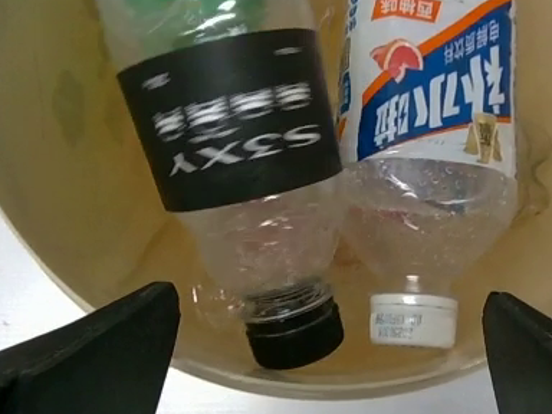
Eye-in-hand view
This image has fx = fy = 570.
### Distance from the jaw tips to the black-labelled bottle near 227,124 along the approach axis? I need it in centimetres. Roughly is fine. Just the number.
4

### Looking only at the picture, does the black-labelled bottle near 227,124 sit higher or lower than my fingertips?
higher

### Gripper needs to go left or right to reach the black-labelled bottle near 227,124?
left

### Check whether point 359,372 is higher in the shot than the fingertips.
no

